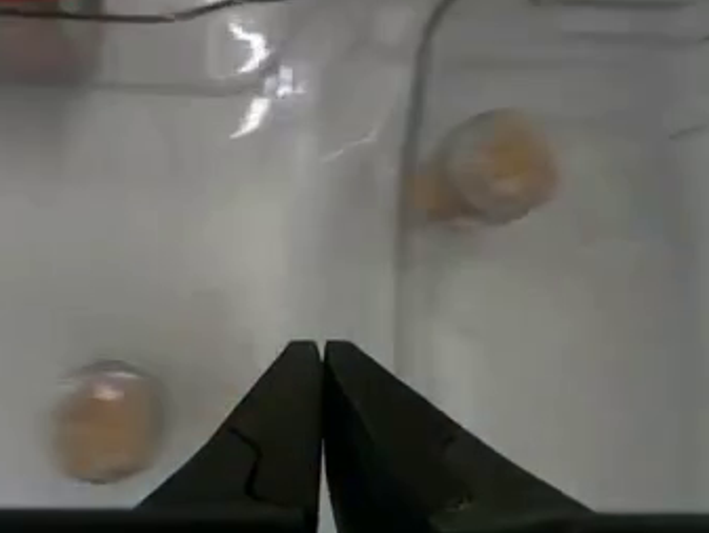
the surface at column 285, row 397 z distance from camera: 8.2 cm
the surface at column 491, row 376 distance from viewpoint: 30.1 cm
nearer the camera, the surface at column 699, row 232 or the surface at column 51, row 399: the surface at column 51, row 399
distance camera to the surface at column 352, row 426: 8.3 cm
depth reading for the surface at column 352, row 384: 8.8 cm
